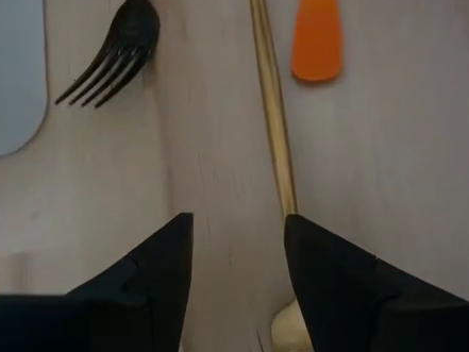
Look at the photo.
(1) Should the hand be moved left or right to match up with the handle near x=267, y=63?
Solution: Right.
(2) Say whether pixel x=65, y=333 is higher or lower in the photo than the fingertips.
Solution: Lower.
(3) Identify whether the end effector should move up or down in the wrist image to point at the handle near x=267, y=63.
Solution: Up.
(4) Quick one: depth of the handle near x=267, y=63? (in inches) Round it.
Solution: Approx. 6 inches.
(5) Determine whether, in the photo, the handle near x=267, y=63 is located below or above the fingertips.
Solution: Above.
